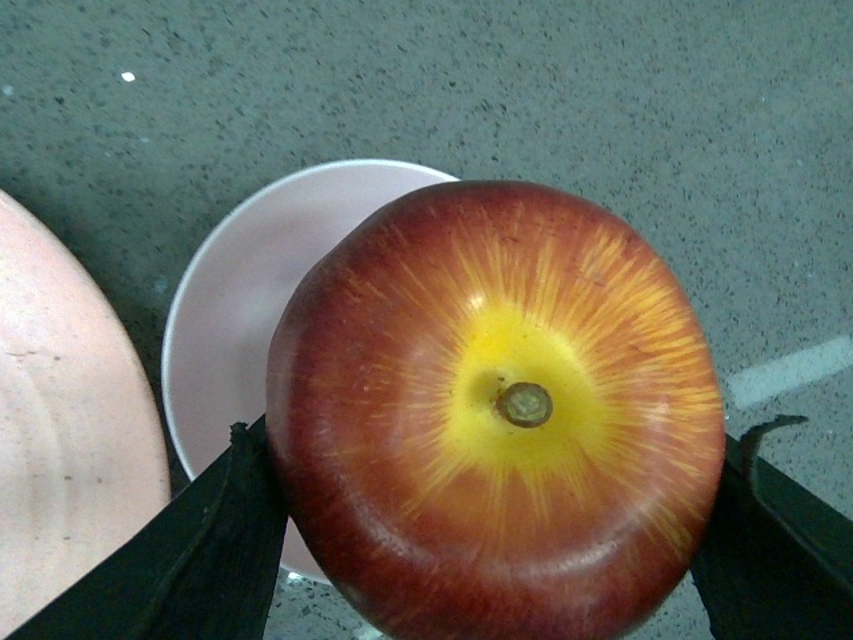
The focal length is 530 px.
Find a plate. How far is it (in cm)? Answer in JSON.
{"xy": [84, 467], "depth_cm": 14.6}
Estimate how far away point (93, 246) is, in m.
0.17
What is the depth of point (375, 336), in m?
0.07
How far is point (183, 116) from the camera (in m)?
0.18
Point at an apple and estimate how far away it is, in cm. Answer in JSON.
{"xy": [496, 436], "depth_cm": 7.4}
